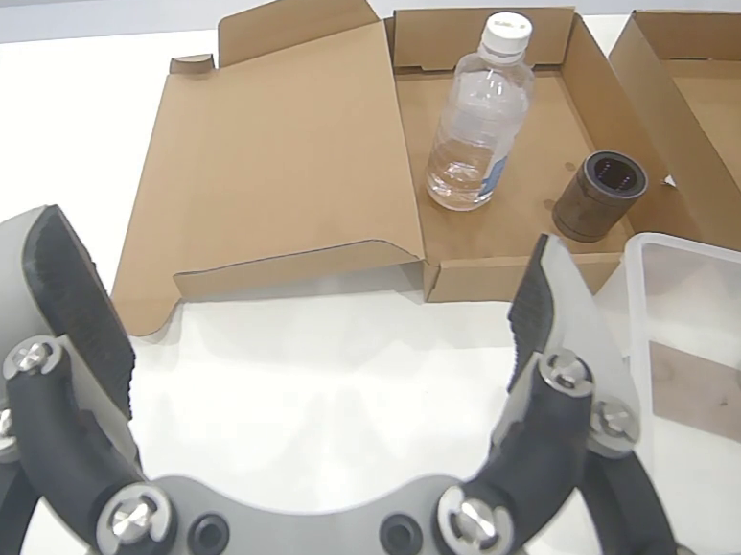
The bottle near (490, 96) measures 2.2 inches across.
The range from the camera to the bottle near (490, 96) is 12.8 inches.
